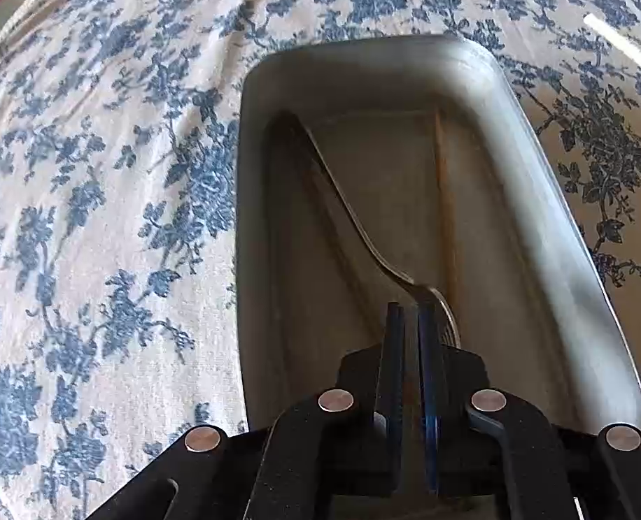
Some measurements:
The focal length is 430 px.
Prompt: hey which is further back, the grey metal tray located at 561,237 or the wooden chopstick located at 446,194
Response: the wooden chopstick

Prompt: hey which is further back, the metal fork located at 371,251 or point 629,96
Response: point 629,96

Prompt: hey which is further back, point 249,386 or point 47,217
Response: point 47,217

